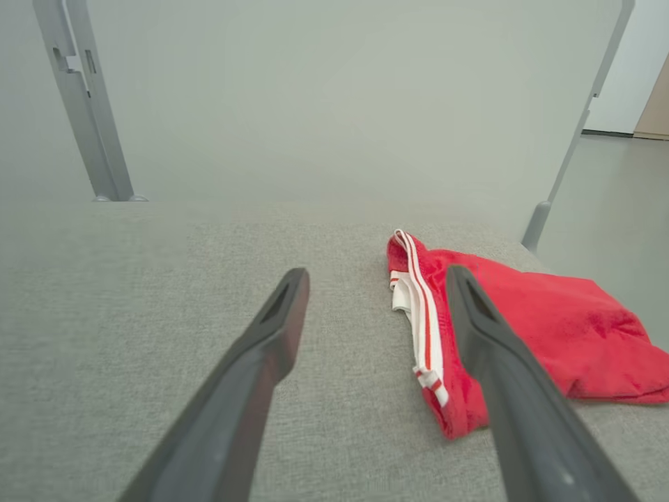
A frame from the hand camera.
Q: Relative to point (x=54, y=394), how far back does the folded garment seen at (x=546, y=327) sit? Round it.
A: 2in.
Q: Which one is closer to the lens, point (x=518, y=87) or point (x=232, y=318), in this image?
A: Point (x=232, y=318).
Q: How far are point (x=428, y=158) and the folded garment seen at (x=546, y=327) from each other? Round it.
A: 22in.
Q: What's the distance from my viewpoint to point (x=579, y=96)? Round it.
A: 28in.
